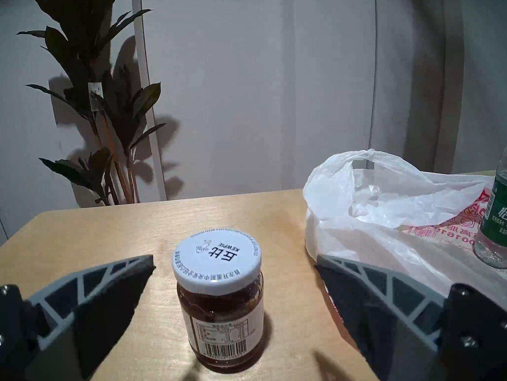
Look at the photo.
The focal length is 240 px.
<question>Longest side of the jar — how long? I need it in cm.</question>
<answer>9.7</answer>
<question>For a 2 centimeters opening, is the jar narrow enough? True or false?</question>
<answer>false</answer>
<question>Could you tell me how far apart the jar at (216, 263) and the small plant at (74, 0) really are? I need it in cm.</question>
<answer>116.7</answer>
